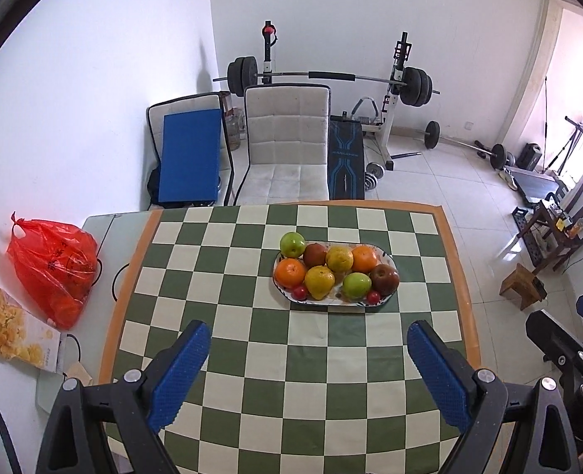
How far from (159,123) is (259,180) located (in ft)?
2.02

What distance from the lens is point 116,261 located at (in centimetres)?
60.8

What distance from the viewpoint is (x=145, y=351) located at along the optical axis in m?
0.47

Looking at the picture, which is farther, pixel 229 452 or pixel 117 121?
pixel 117 121

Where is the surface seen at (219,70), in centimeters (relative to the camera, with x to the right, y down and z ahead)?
(-66.7, -150.5, 188.2)

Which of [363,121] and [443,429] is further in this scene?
[363,121]

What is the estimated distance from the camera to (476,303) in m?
1.22

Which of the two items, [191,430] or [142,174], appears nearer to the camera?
[191,430]

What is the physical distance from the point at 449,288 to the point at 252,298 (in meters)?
0.47

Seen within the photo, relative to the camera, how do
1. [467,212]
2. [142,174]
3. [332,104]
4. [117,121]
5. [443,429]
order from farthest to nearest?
[332,104] > [467,212] > [142,174] > [117,121] > [443,429]

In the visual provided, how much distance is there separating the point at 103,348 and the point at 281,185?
1.00 m

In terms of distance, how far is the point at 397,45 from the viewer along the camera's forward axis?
137.1 centimetres

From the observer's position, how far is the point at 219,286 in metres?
0.56

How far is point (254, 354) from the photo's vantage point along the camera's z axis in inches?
18.42

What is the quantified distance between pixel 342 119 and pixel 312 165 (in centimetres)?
103.4

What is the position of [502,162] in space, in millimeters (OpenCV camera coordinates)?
(2195, -830, 1915)

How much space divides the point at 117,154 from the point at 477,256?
2.17m

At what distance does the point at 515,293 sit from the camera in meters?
1.22

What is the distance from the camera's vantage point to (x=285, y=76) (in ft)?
5.84

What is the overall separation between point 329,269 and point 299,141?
2.867 feet

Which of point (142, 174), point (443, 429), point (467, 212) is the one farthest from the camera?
point (467, 212)

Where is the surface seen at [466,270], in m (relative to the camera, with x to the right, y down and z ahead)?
(1.135, 0.209, 1.363)

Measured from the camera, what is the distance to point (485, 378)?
5.9cm
